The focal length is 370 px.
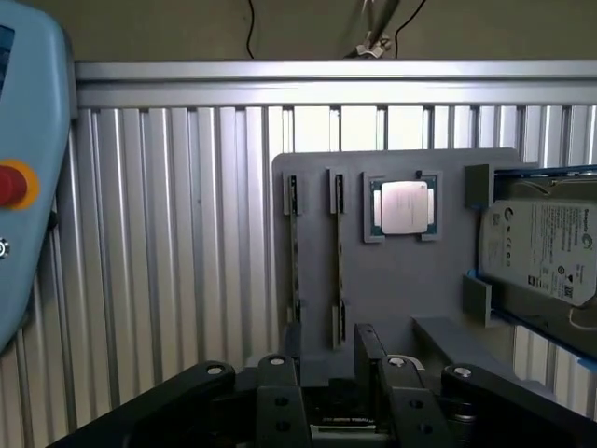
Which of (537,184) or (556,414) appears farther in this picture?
(537,184)

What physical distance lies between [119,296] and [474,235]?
1.014ft

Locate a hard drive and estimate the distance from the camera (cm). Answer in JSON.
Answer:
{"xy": [542, 246], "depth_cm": 23.1}

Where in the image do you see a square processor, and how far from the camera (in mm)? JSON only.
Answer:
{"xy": [404, 204], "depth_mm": 293}

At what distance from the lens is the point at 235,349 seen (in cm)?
32.3

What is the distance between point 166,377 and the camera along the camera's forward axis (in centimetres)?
32.4

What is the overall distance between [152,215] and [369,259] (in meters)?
0.189

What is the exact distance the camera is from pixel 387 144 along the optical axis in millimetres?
309

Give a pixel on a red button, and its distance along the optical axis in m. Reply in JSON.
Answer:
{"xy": [15, 183], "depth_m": 0.253}

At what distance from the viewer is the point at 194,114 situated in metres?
0.306

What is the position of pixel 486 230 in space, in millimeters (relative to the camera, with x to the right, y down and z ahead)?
(151, 1, 293)

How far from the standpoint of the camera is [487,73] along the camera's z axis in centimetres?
30.5

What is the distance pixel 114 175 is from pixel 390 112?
238 mm

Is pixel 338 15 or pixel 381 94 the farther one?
pixel 338 15

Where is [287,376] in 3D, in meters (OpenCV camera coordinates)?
(-0.003, 0.040, 0.098)

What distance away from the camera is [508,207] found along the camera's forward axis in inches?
10.37

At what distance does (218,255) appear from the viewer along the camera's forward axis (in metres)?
0.316

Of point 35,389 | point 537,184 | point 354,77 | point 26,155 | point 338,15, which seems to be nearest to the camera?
point 537,184

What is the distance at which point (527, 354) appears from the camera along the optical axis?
331mm

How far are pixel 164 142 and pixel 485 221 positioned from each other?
27.1 centimetres
